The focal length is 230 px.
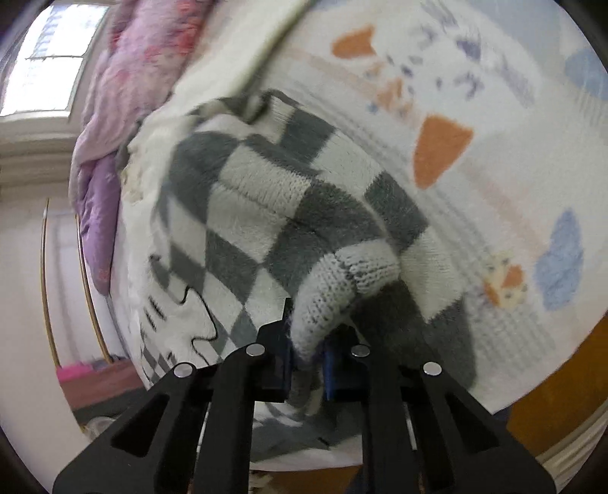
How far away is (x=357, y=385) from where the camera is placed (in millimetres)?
65

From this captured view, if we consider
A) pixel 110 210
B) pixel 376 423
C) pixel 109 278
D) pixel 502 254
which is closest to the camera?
pixel 376 423

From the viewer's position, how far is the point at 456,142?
0.388ft

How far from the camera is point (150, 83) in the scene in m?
0.324

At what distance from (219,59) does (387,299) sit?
14.09 inches

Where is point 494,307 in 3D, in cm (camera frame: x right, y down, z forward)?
(12.6, 4.0, 10.9)

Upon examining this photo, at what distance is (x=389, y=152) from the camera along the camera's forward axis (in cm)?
14.6

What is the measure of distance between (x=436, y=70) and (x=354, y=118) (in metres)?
0.080

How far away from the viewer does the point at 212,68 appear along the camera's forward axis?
0.790 ft

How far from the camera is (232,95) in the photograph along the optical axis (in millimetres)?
222

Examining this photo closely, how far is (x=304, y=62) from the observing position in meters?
0.177

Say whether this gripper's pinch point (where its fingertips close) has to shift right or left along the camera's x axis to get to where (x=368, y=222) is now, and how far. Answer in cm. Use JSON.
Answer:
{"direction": "right", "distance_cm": 2.8}

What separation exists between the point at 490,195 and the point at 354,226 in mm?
100

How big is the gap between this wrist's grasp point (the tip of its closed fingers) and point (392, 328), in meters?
0.058

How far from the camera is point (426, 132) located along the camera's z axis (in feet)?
0.425

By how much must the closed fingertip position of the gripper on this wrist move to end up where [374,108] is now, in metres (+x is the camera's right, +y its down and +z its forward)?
(0.054, -0.140, 0.019)

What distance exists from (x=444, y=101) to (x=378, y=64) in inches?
2.49

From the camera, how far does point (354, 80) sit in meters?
0.153

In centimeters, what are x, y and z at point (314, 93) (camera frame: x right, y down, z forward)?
(1.1, -13.6, 17.6)

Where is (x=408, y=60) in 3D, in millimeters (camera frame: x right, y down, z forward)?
(83, -145, 125)

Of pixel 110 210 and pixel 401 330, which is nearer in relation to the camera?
pixel 401 330

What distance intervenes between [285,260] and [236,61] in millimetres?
268

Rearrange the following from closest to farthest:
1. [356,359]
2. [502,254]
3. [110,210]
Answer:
[356,359] → [502,254] → [110,210]

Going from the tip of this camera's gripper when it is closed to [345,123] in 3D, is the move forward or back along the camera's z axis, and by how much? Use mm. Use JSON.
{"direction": "forward", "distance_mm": 33}

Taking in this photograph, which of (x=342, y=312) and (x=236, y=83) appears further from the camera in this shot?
(x=236, y=83)

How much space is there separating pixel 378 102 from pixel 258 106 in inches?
4.19
